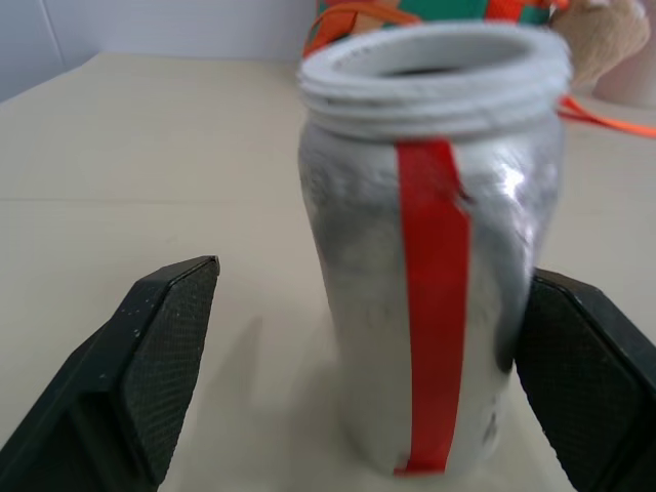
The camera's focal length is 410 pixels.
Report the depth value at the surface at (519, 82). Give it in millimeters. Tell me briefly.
Estimated at 62 mm.

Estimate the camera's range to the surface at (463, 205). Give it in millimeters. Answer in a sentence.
I'd estimate 59 mm.

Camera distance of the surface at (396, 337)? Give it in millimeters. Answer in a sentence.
I'd estimate 74 mm.

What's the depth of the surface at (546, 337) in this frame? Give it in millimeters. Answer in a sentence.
The camera is 76 mm from the surface at (546, 337).

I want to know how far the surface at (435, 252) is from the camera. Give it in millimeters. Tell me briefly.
63 mm from the camera.

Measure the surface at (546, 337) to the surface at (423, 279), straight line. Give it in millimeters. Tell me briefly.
Approximately 30 mm.

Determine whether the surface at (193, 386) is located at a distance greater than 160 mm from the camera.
No

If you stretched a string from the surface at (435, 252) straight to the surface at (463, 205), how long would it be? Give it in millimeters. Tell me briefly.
Roughly 9 mm in a straight line.

